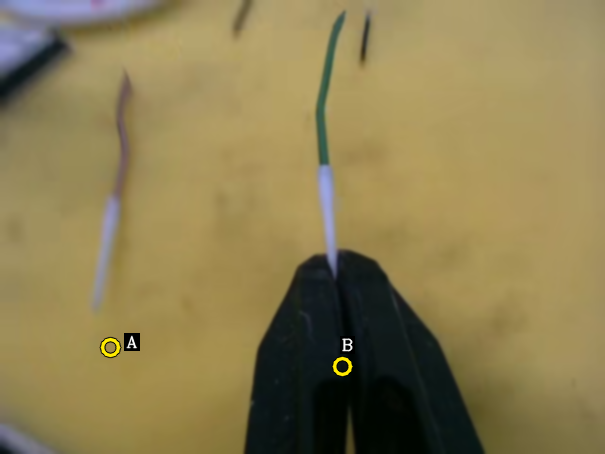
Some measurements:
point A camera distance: 5 in
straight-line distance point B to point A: 3 in
